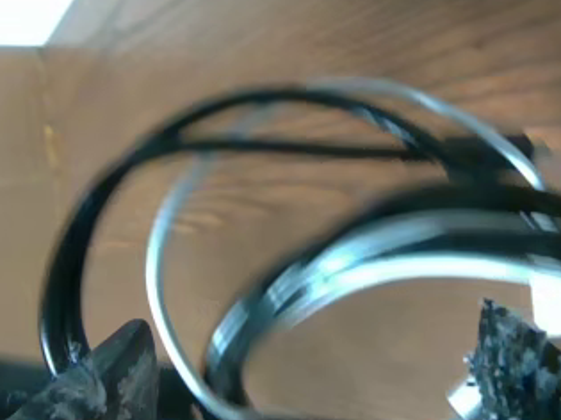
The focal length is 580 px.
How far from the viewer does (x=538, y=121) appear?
0.26m

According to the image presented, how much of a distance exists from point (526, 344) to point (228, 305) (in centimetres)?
46.2

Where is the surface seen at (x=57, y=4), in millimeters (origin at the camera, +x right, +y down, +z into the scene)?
(-310, -287, 794)

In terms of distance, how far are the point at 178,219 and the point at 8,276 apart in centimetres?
43.1

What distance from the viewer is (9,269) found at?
2.916 feet

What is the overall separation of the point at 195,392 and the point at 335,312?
0.28m

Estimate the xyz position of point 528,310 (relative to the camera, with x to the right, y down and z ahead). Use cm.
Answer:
(12.2, 4.9, 28.5)

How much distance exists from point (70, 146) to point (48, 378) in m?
0.78

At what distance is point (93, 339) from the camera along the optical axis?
0.88m

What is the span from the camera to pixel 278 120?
0.43m

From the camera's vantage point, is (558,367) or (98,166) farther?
(98,166)

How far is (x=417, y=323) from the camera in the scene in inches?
13.63

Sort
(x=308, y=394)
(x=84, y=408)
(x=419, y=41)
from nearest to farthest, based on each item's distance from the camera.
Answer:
1. (x=84, y=408)
2. (x=419, y=41)
3. (x=308, y=394)

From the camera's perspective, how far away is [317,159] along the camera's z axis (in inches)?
15.70

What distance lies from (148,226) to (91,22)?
282 mm

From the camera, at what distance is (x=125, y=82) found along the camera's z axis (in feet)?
2.16

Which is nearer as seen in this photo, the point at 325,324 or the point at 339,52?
the point at 339,52

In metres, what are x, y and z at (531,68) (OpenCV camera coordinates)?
(0.118, -0.066, 0.262)

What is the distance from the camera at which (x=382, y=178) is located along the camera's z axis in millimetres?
353

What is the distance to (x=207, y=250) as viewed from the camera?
552mm

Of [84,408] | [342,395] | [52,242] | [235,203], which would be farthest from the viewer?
[52,242]

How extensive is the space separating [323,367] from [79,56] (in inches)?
22.33

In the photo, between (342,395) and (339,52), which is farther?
(342,395)
